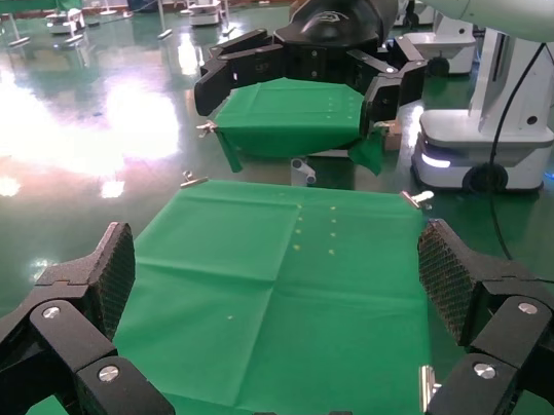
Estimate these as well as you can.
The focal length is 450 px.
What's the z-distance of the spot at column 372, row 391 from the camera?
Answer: 0.663 m
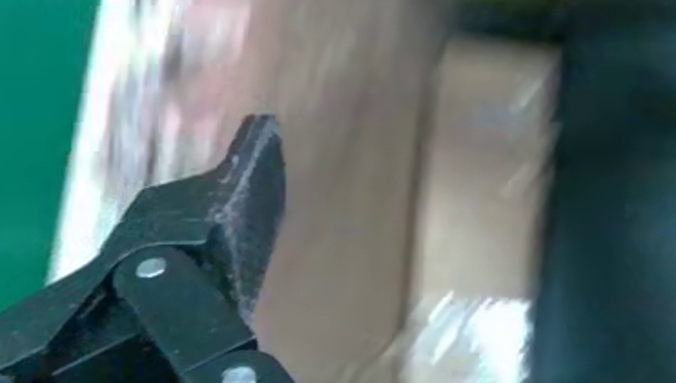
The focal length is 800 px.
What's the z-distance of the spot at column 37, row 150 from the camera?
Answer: 0.399 m
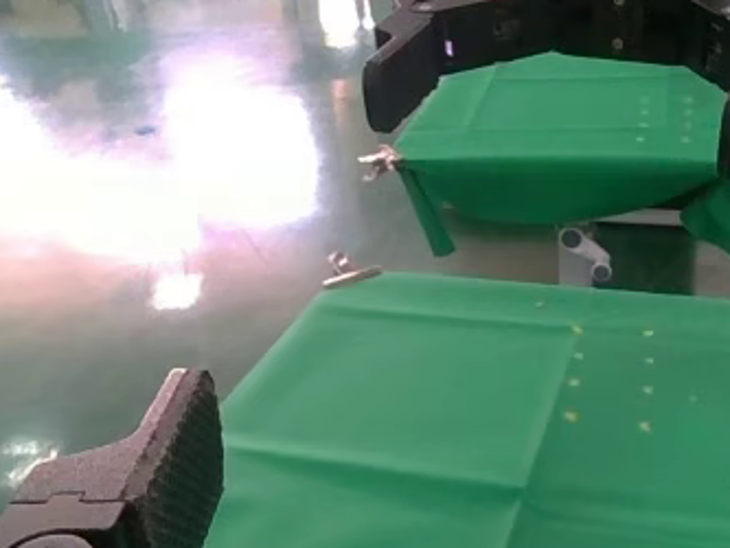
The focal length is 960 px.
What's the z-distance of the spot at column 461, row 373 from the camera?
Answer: 1.008 m
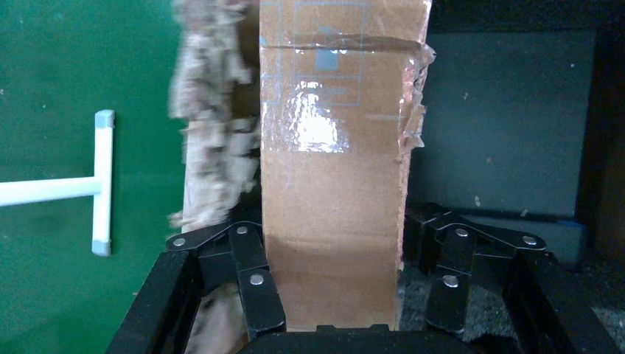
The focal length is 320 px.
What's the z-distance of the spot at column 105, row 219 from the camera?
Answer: 0.363 m
